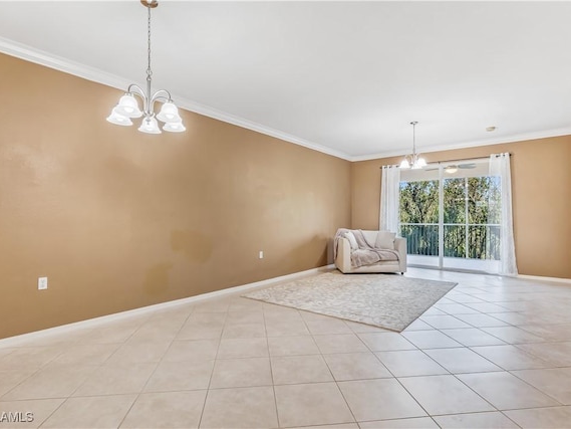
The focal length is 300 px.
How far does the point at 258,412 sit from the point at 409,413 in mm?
863

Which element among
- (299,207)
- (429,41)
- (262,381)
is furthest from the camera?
(299,207)

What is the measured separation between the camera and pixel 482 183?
605cm

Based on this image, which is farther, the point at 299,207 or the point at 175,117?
the point at 299,207

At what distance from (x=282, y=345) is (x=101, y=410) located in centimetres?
138

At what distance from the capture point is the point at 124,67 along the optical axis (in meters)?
3.14

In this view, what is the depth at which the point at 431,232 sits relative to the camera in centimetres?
680

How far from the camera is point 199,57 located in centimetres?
293

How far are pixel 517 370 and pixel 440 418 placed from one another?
979mm

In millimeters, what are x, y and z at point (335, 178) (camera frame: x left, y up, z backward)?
(-1175, 846, -7127)

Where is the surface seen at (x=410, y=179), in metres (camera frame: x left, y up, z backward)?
(-2.87, 0.80, -6.96)

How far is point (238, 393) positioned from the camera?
76.1 inches

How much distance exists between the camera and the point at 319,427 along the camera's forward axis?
1611 millimetres

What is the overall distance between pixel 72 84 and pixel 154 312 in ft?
8.48

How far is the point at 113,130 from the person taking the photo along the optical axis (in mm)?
3333

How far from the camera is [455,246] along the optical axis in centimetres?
646

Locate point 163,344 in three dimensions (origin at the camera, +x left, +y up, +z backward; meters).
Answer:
(1.08, -1.14, -2.68)

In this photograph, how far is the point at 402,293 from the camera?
14.4 feet

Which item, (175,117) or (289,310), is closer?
(175,117)

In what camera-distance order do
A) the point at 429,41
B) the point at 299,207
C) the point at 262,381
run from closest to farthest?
the point at 262,381 < the point at 429,41 < the point at 299,207

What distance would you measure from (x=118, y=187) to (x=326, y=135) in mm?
3685

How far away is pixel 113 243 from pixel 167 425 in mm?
2265

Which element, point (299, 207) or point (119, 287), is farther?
point (299, 207)
